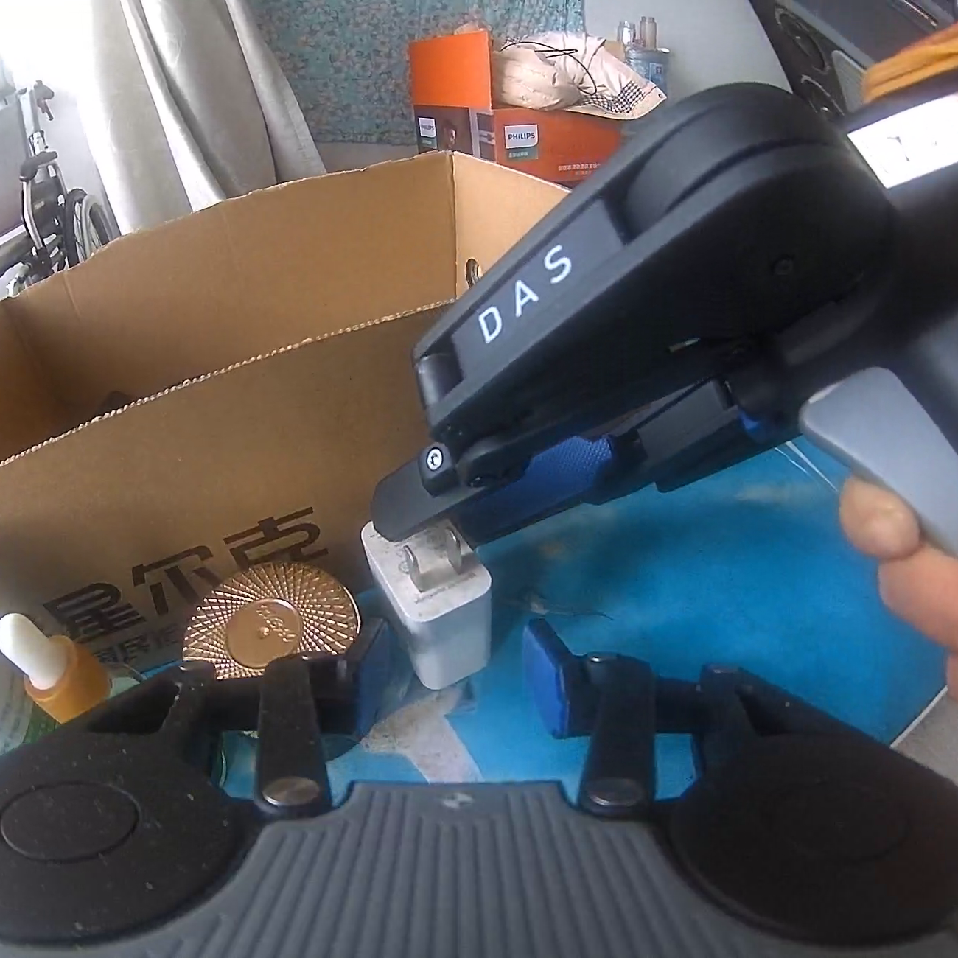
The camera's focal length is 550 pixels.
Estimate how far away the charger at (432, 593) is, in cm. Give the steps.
True span ≈ 3.1 cm
Endpoints: (393, 611), (487, 569)
Span in the image = sqrt((487 - 393)^2 + (611 - 569)^2) = 103 px
Distance = focal length * true span / span in the image = 550 * 3.1 / 103 = 16.6 cm
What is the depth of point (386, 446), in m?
0.17
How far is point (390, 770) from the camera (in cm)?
16.6
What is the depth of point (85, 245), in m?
1.08
